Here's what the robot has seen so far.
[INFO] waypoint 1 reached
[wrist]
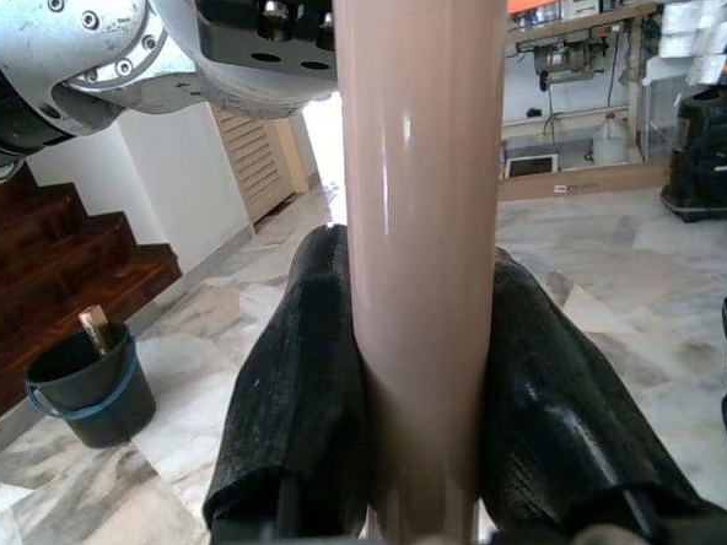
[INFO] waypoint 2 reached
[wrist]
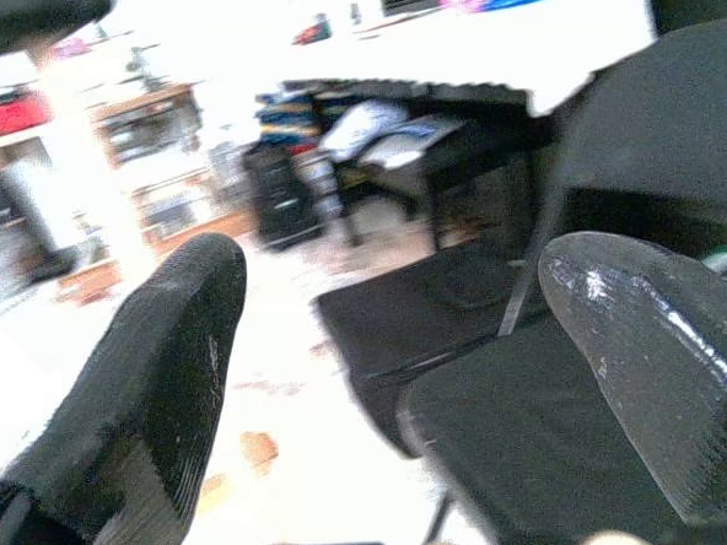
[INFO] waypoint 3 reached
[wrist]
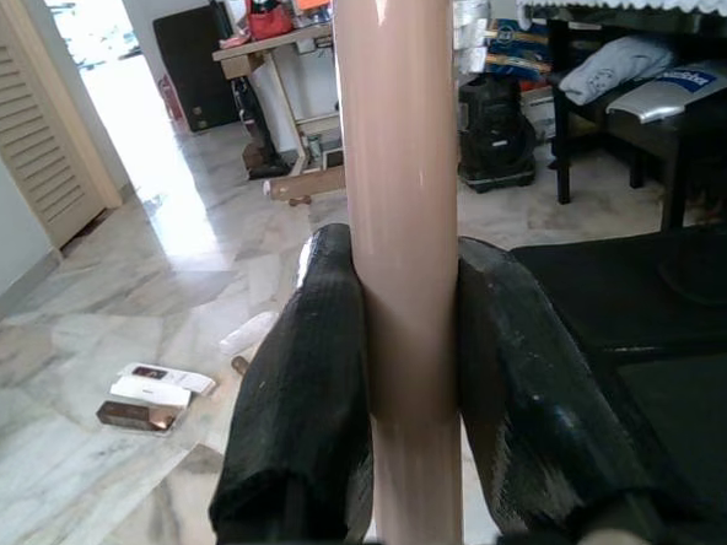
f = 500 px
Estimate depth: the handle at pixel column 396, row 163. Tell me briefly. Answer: Approximately 0.07 m.
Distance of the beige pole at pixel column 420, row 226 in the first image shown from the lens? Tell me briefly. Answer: Roughly 0.06 m from the viewpoint.
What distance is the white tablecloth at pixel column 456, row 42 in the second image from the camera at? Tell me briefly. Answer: It's roughly 0.98 m from the lens.
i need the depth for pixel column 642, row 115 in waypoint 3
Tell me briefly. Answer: Roughly 1.01 m.
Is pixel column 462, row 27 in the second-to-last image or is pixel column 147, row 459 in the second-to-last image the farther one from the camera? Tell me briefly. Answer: Pixel column 462, row 27 in the second-to-last image lies farther out.
